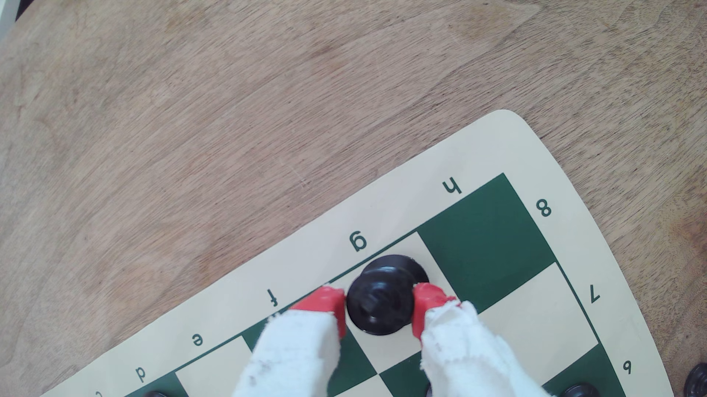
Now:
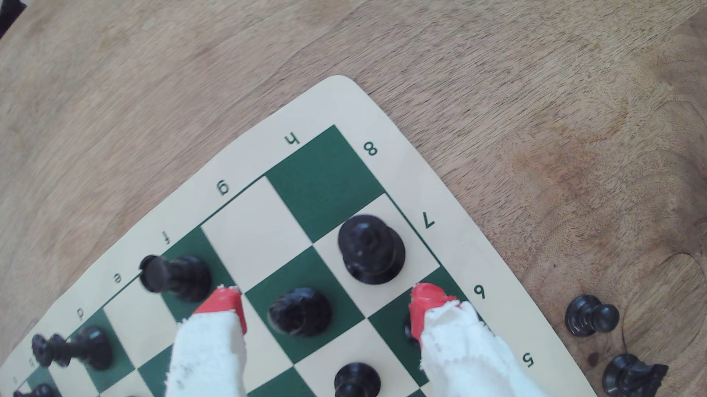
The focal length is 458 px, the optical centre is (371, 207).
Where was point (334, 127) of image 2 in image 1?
[503, 176]
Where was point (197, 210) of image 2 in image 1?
[320, 266]
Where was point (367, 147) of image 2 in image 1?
[540, 205]
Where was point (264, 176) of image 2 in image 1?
[415, 232]
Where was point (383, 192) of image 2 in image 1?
[554, 261]
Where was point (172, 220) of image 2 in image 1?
[282, 275]
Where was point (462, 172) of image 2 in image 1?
[627, 240]
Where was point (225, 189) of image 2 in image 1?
[362, 243]
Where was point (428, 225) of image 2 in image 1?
[593, 299]
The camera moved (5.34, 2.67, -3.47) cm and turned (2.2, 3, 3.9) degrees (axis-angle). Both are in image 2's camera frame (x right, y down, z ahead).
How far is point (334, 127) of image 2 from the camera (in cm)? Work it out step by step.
Match in image 1: (503, 176)
Lens distortion: small
Corrected for the turn = (503, 176) rotated by (-2.2, -3, -3.9) degrees = (475, 186)
Disparity in x = 475 - 334 = 141 px
Pixels from centre = 475 - 371 = 104 px
Depth = (focal length * move right - pixels from centre * move ahead) / disparity = (458 * 5.34 - 104 * (-3.47)) / 141 = (2445.72 - (-360.88)) / 141 = 2806.6 / 141 = 19.9 cm
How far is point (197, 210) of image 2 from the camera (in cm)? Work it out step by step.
Match in image 1: (320, 266)
Lens distortion: too large to triangulate
Estimated depth ≈ 19.1 cm
